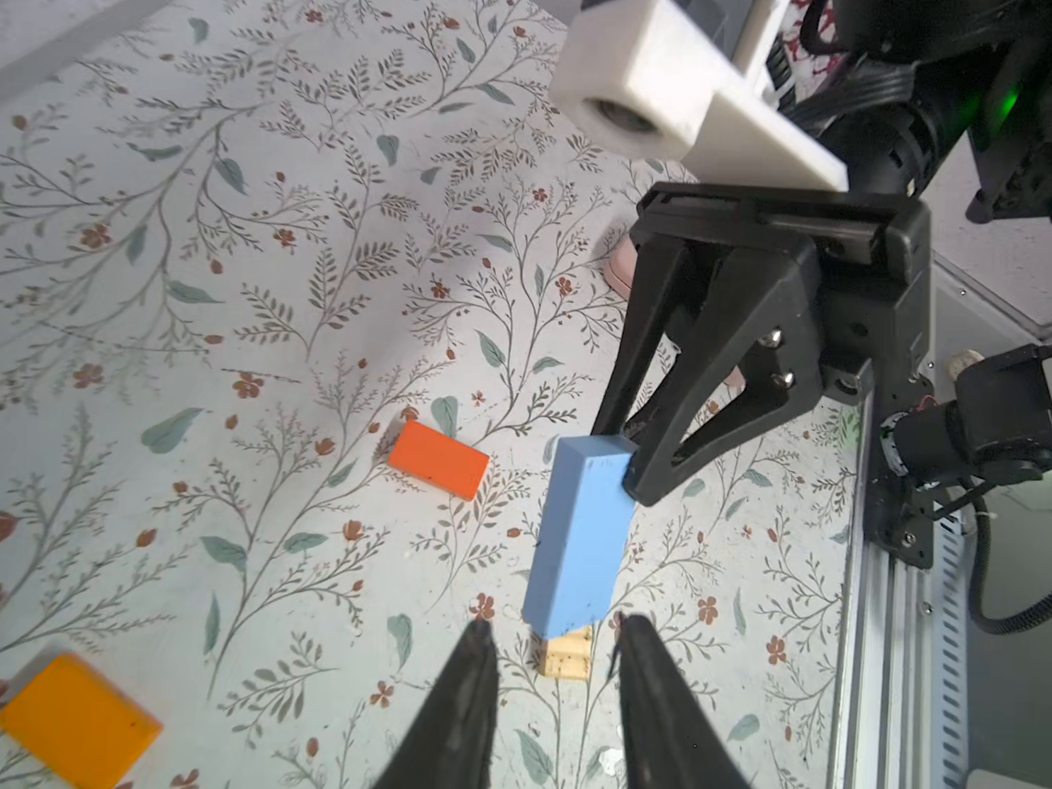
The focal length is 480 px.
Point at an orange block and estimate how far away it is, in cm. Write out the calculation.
Location: (69, 718)
Edges: (30, 684), (130, 767)
Apparent size = √((130 − 30)² + (767 − 684)²) = 130 px
Physical size ≈ 5.9 cm
Distance from the camera = focal length × physical size ÷ apparent size = 480 × 5.9 ÷ 130 = 21.8 cm
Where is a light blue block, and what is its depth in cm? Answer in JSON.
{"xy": [588, 506], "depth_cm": 14.7}
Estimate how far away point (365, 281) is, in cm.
35.8
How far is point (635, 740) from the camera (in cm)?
7.3
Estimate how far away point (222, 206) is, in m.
0.341
